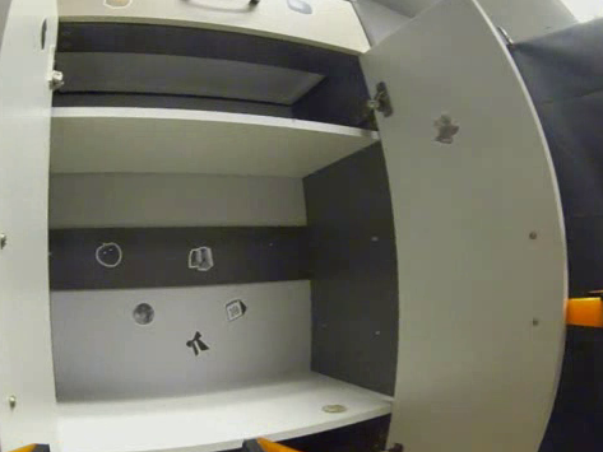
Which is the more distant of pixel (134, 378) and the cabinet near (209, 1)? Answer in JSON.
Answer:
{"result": "pixel (134, 378)"}
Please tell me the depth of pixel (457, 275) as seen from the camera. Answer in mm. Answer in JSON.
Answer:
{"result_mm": 495}
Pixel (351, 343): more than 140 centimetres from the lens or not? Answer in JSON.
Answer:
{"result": false}
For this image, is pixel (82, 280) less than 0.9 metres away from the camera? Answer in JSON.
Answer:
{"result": true}
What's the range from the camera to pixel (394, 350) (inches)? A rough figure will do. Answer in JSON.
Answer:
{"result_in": 23}
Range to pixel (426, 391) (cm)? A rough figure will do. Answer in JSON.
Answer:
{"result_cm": 51}
